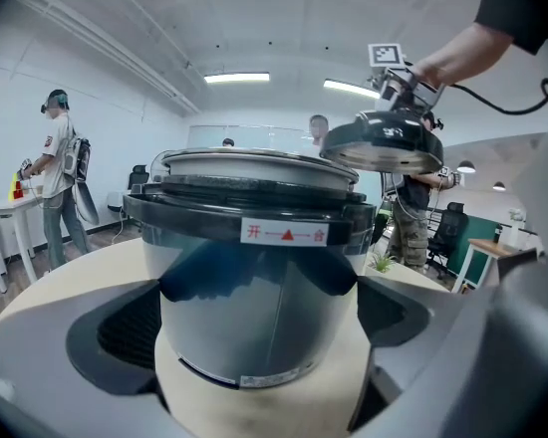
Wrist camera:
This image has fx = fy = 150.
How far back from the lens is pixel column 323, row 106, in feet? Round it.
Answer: Looks like 10 feet.
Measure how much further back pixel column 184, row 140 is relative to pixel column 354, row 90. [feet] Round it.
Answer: Pixel column 184, row 140 is 5 feet farther back.
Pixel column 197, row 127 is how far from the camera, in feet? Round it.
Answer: Around 11 feet.
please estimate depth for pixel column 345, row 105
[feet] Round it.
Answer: The camera is 10 feet from pixel column 345, row 105.
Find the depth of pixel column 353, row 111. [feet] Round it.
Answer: The camera is 10 feet from pixel column 353, row 111.
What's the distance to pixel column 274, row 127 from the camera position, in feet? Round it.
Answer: I'd estimate 11 feet.
